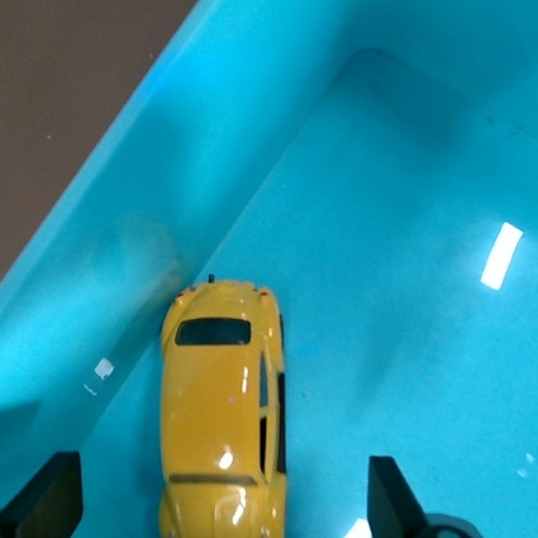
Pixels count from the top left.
teleop check: sideways distance from claw to the car? No need to be exact. -> 2 mm to the left
Vertically, in the gripper's view, how far is the car from the jaws' center line? No need to be exact. -> 13 mm up
